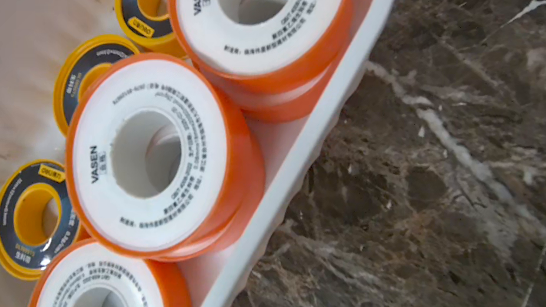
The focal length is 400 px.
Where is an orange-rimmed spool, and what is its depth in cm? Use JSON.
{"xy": [165, 169], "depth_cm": 15.8}
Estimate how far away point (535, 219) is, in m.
0.16
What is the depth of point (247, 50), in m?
0.15
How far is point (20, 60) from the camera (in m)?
0.20
